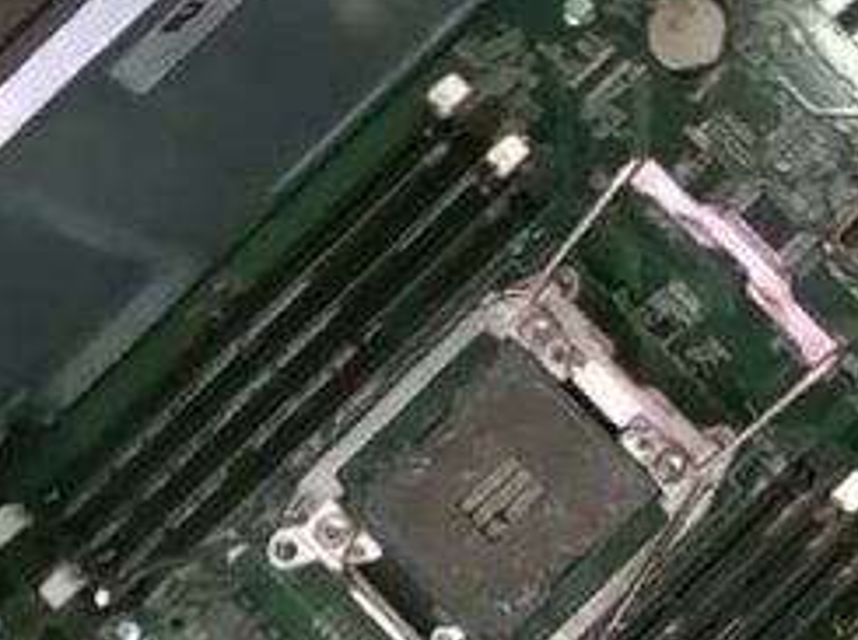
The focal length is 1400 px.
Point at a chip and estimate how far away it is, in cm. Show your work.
Location: (520, 484)
Opposite edges: (411, 587), (590, 414)
Span in pixels = √((590 − 411)² + (587 − 414)²) = 249 px
True span ≈ 6.0 cm
Distance from the camera = focal length × true span / span in pixels = 1400 × 6.0 / 249 = 33.7 cm
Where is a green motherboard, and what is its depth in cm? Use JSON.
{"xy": [614, 379], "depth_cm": 33.8}
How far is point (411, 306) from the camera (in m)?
0.343
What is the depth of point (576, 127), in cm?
34.9
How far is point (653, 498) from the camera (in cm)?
34.0
